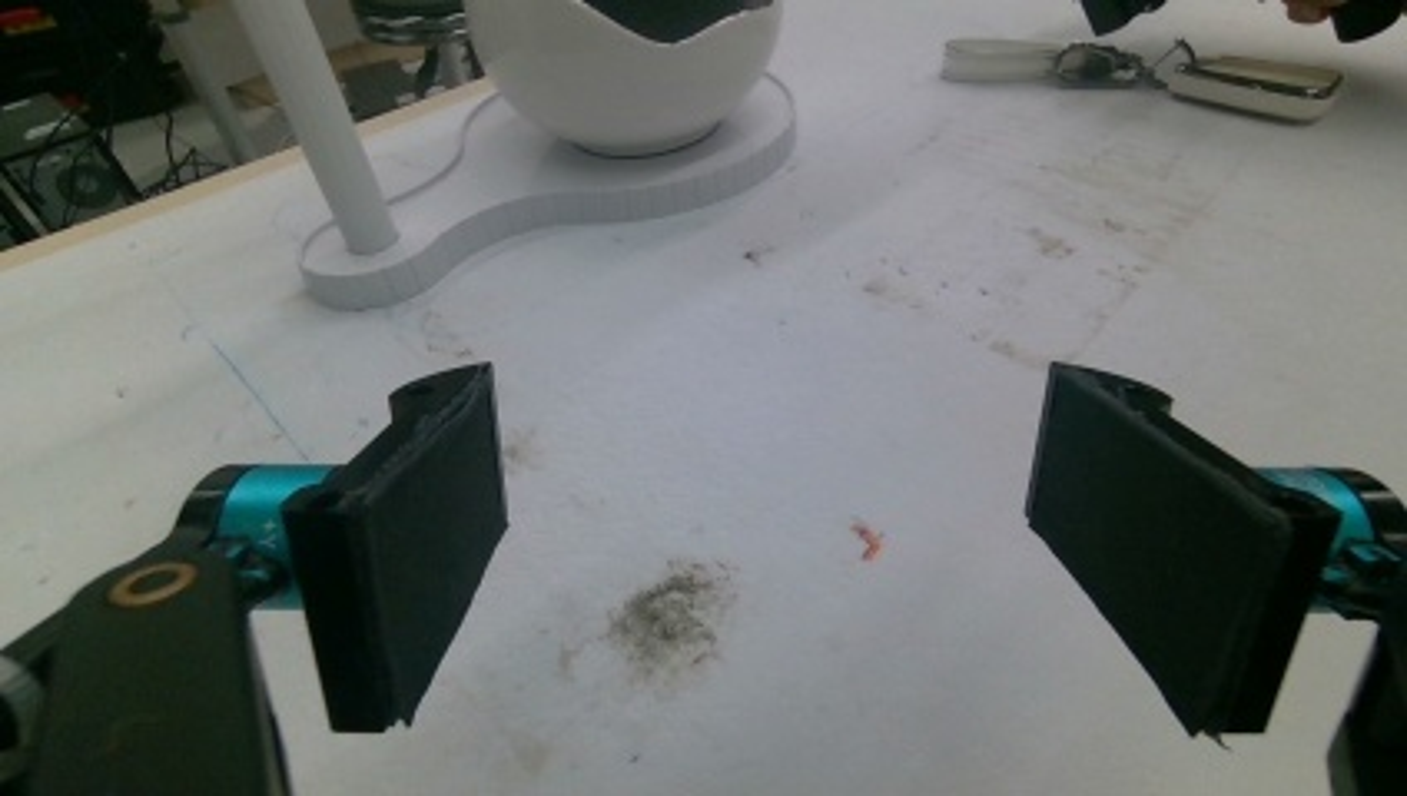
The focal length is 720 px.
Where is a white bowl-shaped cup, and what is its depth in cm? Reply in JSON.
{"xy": [628, 91], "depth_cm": 28.6}
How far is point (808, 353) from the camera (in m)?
0.25
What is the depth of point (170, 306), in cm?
29.1
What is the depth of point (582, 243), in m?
0.31
